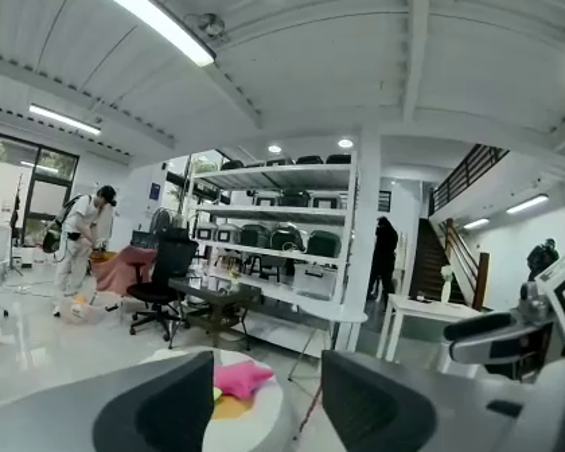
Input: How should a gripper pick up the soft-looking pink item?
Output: Close the jaws gently around its middle and lift slowly so that it isn't crushed or dropped.
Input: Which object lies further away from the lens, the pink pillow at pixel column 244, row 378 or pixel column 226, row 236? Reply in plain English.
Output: Pixel column 226, row 236 is farther.
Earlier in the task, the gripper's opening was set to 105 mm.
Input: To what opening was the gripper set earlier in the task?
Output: The gripper's opening was set to 105 mm.
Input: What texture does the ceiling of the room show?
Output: The ceiling is ribbed, with long parallel lines running across its panels.
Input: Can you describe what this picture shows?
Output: It shows a bright, white workshop-like room with loaded shelves, a desk, a staircase and a person in light clothing at the left, seen past dark gripper jaws in the foreground.
